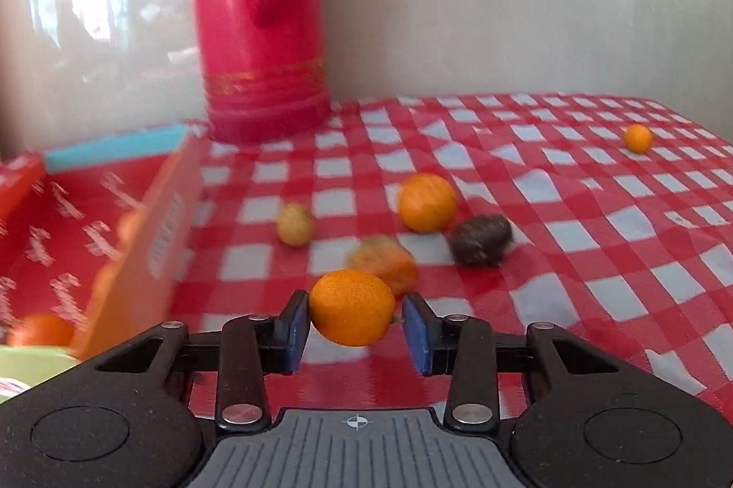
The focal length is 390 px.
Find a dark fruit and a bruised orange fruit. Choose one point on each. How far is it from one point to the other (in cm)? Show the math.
Dark fruit: pixel (481, 238), depth: about 20.6 cm
Bruised orange fruit: pixel (384, 261), depth: about 18.8 cm
Difference across the image: about 5.5 cm
Depth difference = 20.6 - 18.8 = 1.8 cm
Straight-line distance = sqrt(difference across the image^2 + depth difference^2) = sqrt(5.5^2 + 1.8^2) = 5.8 cm
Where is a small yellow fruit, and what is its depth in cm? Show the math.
Pixel: (295, 222)
Edge pixels: (295, 202), (295, 248)
Span in the image = 248 - 202 = 46 px
Real span: about 2.9 cm
Distance from the camera = focal length * real span / span in the image = 390 * 2.9 / 46 = 24.6 cm
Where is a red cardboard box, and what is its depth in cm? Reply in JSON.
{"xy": [70, 227], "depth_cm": 27.0}
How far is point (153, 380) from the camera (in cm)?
6.7
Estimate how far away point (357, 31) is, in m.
0.491
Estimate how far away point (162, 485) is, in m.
0.040
